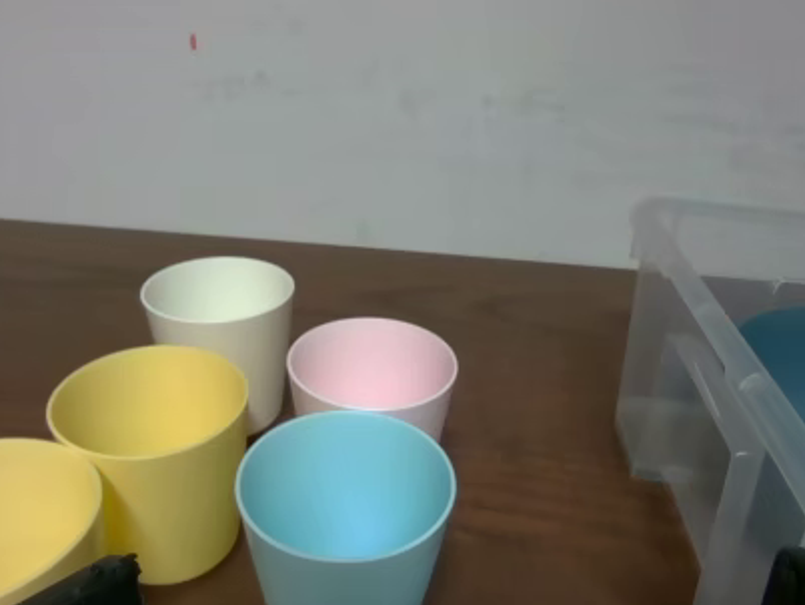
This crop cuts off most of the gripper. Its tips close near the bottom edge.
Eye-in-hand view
Approach-axis distance from fingertips to the container located at 753,245, please.
approx. 11.2 inches
Relative to the gripper, how far over to the left or right is the blue cup located at 345,475?
1.6 inches to the left
Approach-axis distance from fingertips to the pink cup located at 367,363, please.
approx. 10.2 inches
Would the gripper have to move left or right to meet the yellow cup located at 145,411?
left
Should you shift left or right to be lined up with the pink cup located at 367,363?
left
How far do I shift left or right to line up with the container located at 753,245?
6.9 inches to the right
